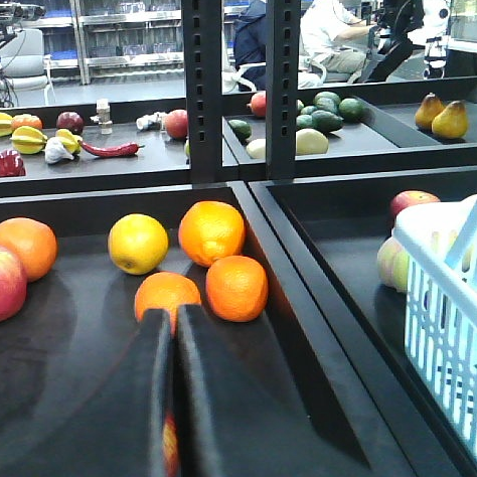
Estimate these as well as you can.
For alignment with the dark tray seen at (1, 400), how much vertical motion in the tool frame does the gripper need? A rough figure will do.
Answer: 0.27 m down
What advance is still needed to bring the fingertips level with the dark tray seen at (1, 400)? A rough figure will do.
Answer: 0.29 m
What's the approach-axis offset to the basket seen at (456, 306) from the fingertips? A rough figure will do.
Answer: 0.20 m
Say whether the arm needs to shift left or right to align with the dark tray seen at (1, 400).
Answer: left
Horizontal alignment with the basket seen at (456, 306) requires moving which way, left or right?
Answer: right
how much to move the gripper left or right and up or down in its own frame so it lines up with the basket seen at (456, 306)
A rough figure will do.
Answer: 0.20 m right, 0.12 m down
